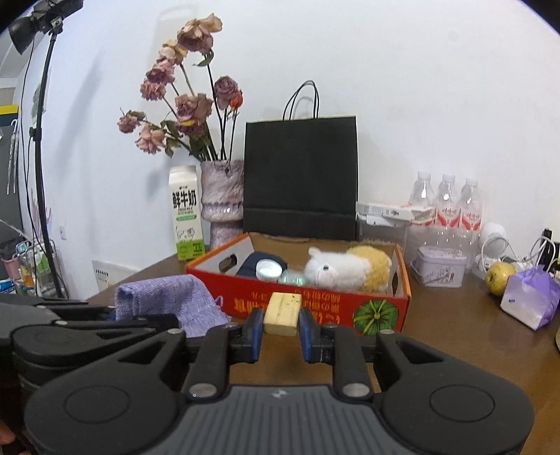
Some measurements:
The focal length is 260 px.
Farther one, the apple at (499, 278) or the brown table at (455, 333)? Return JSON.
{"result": "apple"}
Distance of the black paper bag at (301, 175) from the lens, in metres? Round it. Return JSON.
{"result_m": 0.53}
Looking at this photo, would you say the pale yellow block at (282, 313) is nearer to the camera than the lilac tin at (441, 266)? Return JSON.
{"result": true}
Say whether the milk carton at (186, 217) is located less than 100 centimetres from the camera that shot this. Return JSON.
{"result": true}
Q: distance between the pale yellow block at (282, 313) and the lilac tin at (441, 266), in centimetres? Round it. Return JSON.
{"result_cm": 43}
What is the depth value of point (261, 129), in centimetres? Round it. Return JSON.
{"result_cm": 53}
